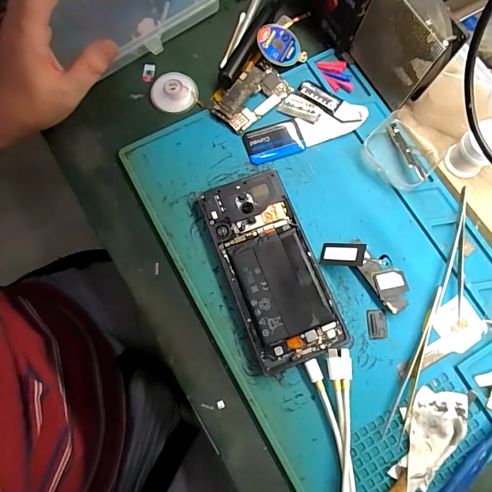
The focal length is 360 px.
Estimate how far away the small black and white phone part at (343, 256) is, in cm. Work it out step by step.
Endpoints: (321, 254), (364, 255)
Physical size ≈ 3.7 cm
Size in the image = sqrt((364 - 321)^2 + (255 - 254)^2) = 43 px
Depth = focal length * physical size / size in the image = 360 * 3.7 / 43 = 31.0 cm
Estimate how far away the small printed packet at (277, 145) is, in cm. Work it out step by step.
Endpoints: (246, 151), (300, 134)
Physical size ≈ 5.3 cm
Size in the image = sqrt((300 - 246)^2 + (151 - 134)^2) = 57 px
Depth = focal length * physical size / size in the image = 360 * 5.3 / 57 = 33.5 cm
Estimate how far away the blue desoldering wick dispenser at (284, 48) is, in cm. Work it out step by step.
Endpoints: (269, 24), (289, 66)
Physical size ≈ 4.7 cm
Size in the image = sqrt((289 - 269)^2 + (66 - 24)^2) = 47 px
Depth = focal length * physical size / size in the image = 360 * 4.7 / 47 = 36.0 cm
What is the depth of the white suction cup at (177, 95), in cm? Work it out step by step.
Endpoints: (150, 93), (199, 93)
Physical size ≈ 4.7 cm
Size in the image = 199 - 150 = 49 px
Depth = focal length * physical size / size in the image = 360 * 4.7 / 49 = 34.5 cm
